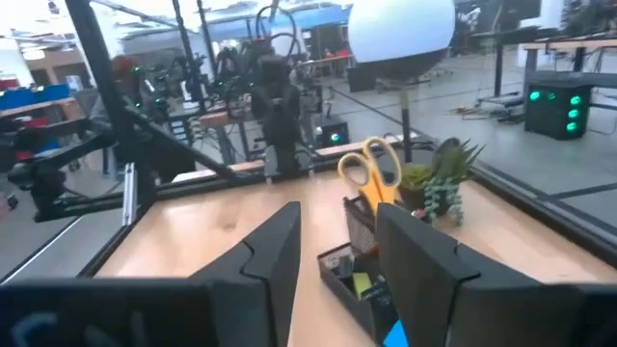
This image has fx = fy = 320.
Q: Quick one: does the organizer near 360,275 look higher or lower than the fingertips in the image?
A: Lower
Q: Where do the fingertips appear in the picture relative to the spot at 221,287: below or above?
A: Above
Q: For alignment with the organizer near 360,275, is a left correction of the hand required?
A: No
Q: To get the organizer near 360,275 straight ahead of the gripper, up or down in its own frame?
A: Down
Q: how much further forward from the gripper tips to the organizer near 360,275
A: 227 millimetres
